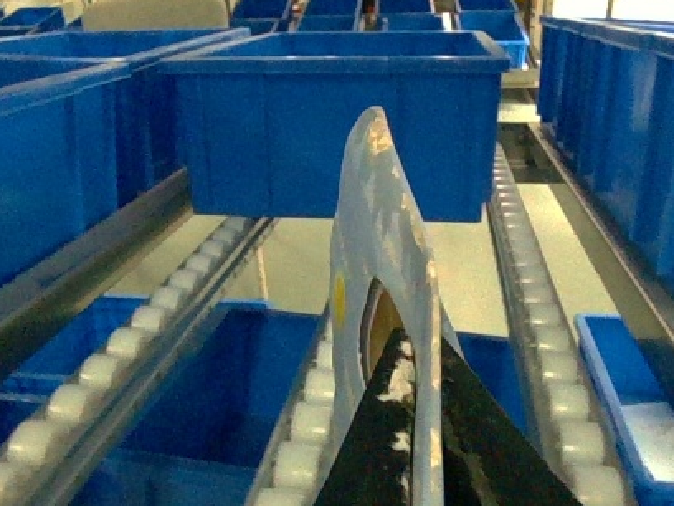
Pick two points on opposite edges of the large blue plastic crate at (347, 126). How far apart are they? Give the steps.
Physical size ≈ 32.4 cm
Edge pixels: (180, 126), (496, 126)
Size in pixels = 496 - 180 = 316 px
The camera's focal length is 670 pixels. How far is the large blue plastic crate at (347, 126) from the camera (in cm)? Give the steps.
Distance from the camera = focal length · physical size / size in pixels = 670 · 32.4 / 316 = 68.7 cm
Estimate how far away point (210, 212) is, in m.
0.728
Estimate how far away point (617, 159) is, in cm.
61.1
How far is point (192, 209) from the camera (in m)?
0.761
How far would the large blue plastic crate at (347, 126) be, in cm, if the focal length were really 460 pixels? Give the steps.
Distance from the camera = focal length · physical size / size in pixels = 460 · 32.4 / 316 = 47.2 cm
